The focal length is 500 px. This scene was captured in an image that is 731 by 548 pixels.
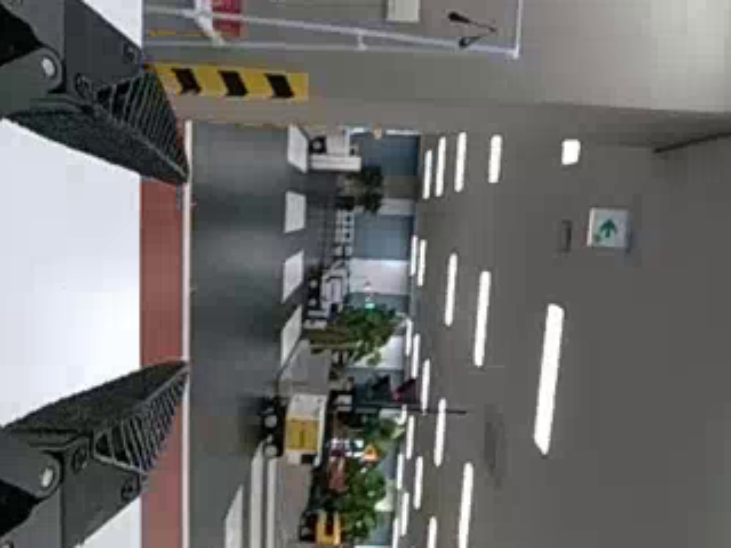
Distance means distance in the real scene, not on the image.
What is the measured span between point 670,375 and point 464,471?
506.5cm

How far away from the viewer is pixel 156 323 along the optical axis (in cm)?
273.9

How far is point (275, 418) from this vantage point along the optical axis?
5.74 metres

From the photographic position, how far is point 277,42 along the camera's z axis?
74.76 inches

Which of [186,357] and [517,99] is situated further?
[186,357]

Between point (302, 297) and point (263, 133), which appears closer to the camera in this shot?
point (263, 133)

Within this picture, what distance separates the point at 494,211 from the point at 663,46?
4425 mm

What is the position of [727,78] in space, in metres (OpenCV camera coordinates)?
(1.449, -0.783, 1.950)

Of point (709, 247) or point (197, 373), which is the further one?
point (197, 373)

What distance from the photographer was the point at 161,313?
275.7 centimetres

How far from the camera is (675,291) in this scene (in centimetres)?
257.2

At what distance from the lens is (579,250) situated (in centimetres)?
376.8

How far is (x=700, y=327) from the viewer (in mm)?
2364

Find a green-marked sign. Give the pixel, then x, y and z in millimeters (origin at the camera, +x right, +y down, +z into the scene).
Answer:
(620, 229), at (1532, -269, 2957)

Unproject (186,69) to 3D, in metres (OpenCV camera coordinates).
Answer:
(-0.722, -0.823, 1.978)

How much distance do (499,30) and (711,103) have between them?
0.91 metres

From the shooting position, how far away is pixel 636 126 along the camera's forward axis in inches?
88.65

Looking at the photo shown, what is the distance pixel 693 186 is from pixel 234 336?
138.43 inches
